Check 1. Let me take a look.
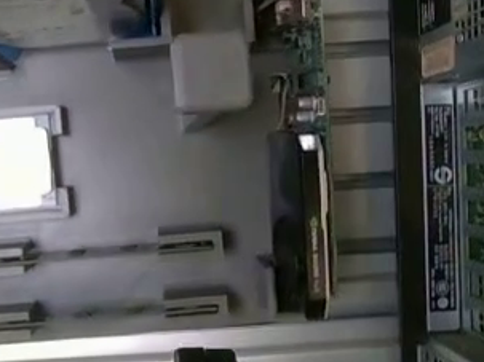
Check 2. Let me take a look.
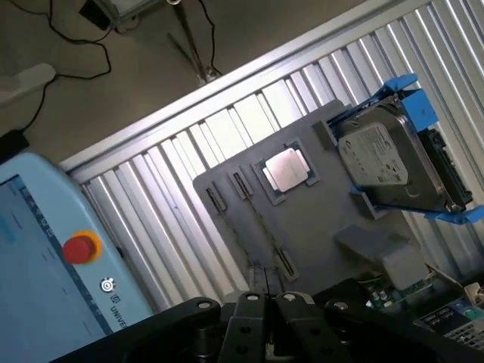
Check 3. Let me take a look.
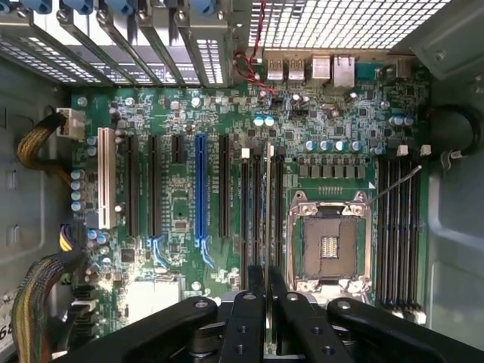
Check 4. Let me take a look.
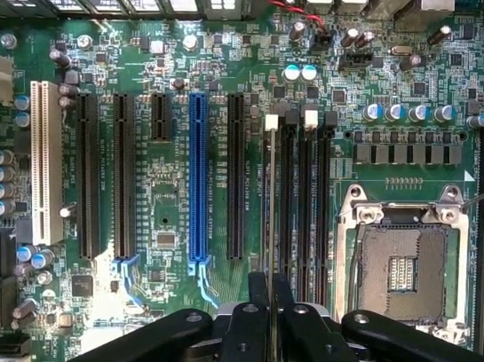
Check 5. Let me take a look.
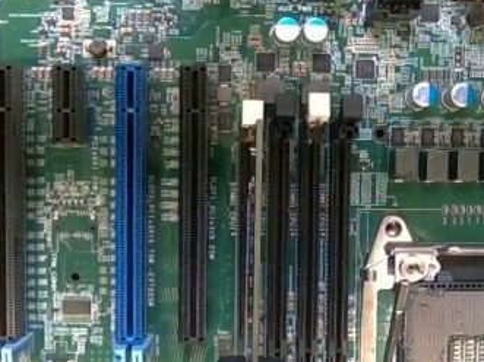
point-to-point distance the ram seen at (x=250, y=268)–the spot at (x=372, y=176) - 52mm.
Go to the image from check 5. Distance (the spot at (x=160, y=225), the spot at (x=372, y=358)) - 85mm.
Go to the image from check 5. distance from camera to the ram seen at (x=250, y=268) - 193mm.
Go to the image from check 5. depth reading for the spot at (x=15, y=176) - 183mm.
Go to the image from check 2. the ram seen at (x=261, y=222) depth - 361mm.
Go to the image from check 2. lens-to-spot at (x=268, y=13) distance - 1190mm.
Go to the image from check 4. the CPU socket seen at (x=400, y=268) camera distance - 200mm.
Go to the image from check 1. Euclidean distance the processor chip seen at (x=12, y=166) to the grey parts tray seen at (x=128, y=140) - 68mm.
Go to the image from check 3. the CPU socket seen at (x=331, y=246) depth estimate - 270mm.
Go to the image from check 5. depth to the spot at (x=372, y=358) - 197mm.
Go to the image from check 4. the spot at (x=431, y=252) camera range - 198mm.
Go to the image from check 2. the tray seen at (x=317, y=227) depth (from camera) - 362mm.
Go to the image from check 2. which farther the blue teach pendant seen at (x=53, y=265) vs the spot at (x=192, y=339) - The blue teach pendant seen at (x=53, y=265).
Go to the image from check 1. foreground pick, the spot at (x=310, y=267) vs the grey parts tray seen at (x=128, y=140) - The spot at (x=310, y=267).
